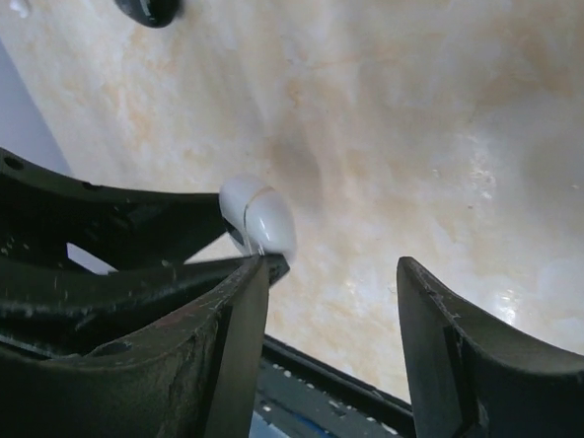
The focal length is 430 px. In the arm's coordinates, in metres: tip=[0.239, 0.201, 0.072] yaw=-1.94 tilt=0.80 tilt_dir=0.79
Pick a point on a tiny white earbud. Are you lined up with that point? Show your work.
Tiny white earbud: at (253, 205)
Where the gripper would land if lowered straight down: (430, 196)
Offset right in the picture ≈ -0.064 m
Offset up in the picture ≈ -0.011 m
Picture right, in the arm's axes = (cos(yaw), sin(yaw)) = (cos(-1.94), sin(-1.94)) = (-0.361, -0.933)
Picture up, in the arm's axes = (-sin(yaw), cos(yaw)) = (0.933, -0.361)
Move = offset right × picture right + offset up × picture up = -0.064 × (-0.361, -0.933) + (-0.011) × (0.933, -0.361) = (0.013, 0.064) m
New position = tip + move = (0.239, 0.201) + (0.013, 0.064) = (0.252, 0.265) m
Length of the move = √(0.013² + 0.064²) = 0.065 m
Lined up (within 0.02 m)? 0.065 ≥ 0.02, so no
